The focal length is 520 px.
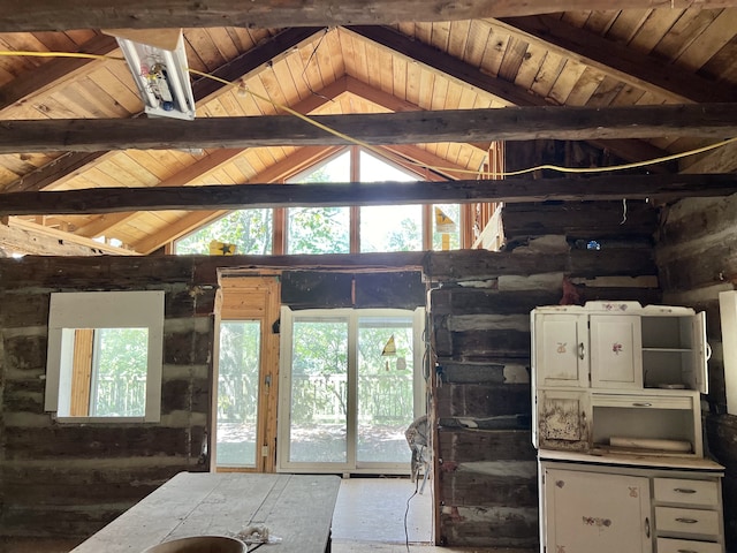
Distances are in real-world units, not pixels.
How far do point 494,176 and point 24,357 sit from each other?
14.2 ft

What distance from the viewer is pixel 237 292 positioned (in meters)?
6.73

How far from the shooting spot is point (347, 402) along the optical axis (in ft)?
21.8

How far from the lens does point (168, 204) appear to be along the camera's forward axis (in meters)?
3.84

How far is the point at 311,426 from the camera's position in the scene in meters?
6.64

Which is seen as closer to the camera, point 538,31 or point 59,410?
point 538,31

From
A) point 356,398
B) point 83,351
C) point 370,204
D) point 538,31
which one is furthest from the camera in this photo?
point 356,398

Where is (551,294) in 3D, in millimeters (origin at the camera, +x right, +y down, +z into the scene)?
(1473, 144, 4168)

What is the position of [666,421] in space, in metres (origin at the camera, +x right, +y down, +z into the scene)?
(2.14, 1.04, 3.71)

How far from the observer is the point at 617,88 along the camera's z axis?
3445mm

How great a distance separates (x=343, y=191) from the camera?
12.3 ft

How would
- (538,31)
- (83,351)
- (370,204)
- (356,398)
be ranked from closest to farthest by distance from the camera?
(538,31) → (370,204) → (83,351) → (356,398)

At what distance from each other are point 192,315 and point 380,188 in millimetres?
1981

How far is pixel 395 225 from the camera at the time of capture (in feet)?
20.8

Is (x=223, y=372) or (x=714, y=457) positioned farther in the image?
(x=223, y=372)

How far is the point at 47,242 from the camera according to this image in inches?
201

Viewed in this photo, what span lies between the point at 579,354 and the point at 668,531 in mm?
1178

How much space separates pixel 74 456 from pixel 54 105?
2.80 m

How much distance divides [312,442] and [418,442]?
1904mm

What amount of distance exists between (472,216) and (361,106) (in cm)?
182

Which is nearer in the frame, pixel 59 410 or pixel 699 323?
pixel 699 323

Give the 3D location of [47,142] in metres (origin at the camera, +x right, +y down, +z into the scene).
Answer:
(-1.69, -0.71, 2.71)

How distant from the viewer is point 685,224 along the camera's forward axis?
12.3 feet
